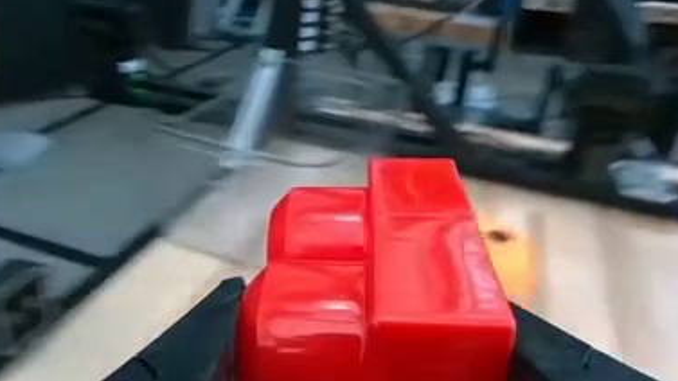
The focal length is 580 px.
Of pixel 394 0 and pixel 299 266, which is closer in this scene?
pixel 299 266

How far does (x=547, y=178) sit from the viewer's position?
0.66 m

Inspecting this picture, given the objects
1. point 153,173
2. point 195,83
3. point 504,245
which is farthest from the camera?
point 195,83

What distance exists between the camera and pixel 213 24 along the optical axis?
3.99 m

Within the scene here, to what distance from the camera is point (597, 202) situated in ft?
2.12

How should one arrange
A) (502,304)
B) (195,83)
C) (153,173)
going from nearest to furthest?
(502,304) < (153,173) < (195,83)

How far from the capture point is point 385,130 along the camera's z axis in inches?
28.23

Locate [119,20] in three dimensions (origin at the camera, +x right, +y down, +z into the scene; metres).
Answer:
(-0.282, -0.218, 0.743)

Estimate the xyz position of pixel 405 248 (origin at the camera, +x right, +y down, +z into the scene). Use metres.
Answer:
(0.010, 0.009, 0.092)

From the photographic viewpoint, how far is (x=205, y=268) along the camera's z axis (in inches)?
18.05

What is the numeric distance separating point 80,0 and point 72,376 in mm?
560

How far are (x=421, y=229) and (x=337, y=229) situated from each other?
16 mm

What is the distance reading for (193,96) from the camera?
30.88 inches

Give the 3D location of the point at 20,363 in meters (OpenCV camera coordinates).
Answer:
(-0.195, 0.106, 0.344)

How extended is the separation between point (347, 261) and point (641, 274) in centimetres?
50.9

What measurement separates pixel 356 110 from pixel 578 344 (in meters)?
0.61

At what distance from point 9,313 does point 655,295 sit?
1.592 feet

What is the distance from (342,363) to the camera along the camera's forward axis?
0.08 metres

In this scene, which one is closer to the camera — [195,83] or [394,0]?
[195,83]

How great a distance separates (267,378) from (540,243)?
0.51m

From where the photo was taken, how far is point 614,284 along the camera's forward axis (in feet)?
1.66

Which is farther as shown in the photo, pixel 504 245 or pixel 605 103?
pixel 605 103

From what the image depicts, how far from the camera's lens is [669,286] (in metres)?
0.51
